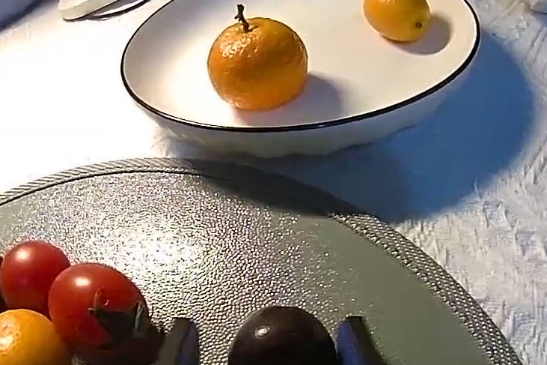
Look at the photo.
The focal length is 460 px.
[request] Seen from the camera, does the stemmed mandarin at (x=257, y=64) have to move closer or farther to get over to the dark cherry at (x=283, y=348)?
[reply] closer
[request] Which side of the small orange fruit at (x=395, y=11) is the dark cherry at (x=283, y=348) on in the image, left or right?
[reply] left
[request] Hey, quick question: would the stemmed mandarin at (x=257, y=64) be narrow enough for the gripper if the fingers open to 6 cm? Return a boolean.
[reply] true
[request] Left or right: which way does the dark cherry at (x=283, y=348) travel to reach the white bowl at (x=453, y=64) in this shot?
[reply] right
[request] If the robot picked up the white bowl at (x=453, y=64), would it need to carry it left or right to reach the stemmed mandarin at (x=257, y=64)?
[reply] left
[request] relative to the camera, is the white bowl at (x=453, y=64) farther or closer than the dark cherry at (x=283, y=348)?
[reply] farther
[request] When the small orange fruit at (x=395, y=11) is the comparison point, does the dark cherry at (x=283, y=348) sit closer to the camera or farther from it?
[reply] closer
